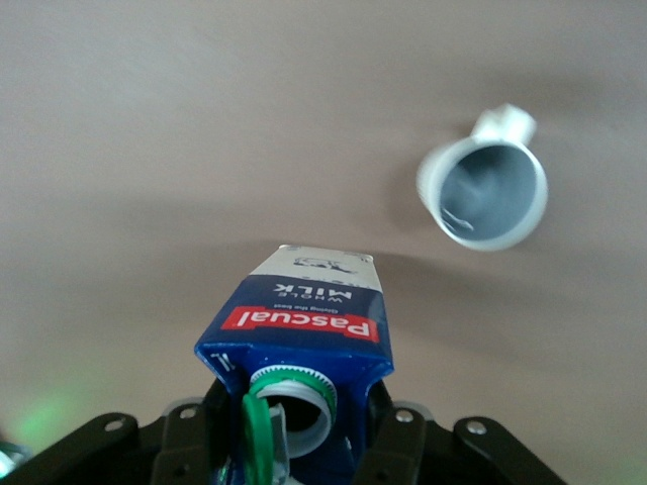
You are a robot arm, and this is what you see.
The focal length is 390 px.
Operator: Pick the farther one: the cup at [485, 193] or the green cap at [258, 445].
Robot: The cup, it's more distant.
Operator: Tell me how far into the scene the milk at [304, 334] sits, measured from the camera. (Unit: millimeters)
Robot: The camera is 136 mm from the milk at [304, 334].
Operator: Give the depth of pixel [278, 321] relative to the camera. (Unit: millimeters)
Robot: Depth: 144 mm.
Operator: I'm trying to figure out if pixel [259, 337] or pixel [123, 287] is closer to the camera. Which?
Robot: That's pixel [259, 337].
Operator: How far away does pixel [628, 134] sit from the point where this was shot in millimeters?
Robot: 358 mm.
Operator: What is the distance between the camera and pixel [622, 459] in millimeters?
Robot: Maybe 438 mm.
